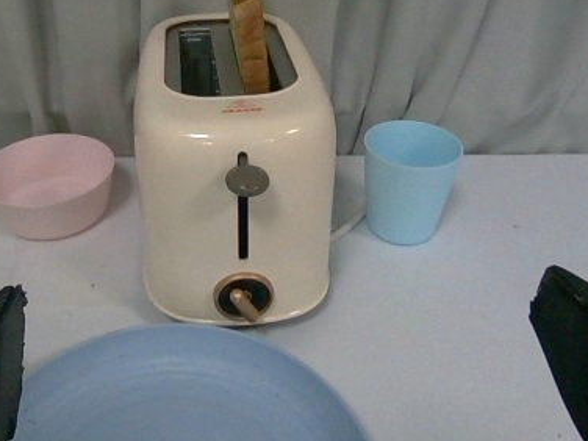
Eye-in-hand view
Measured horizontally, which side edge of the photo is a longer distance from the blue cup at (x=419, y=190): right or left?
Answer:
left
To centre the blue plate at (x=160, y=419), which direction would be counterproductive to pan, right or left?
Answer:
right
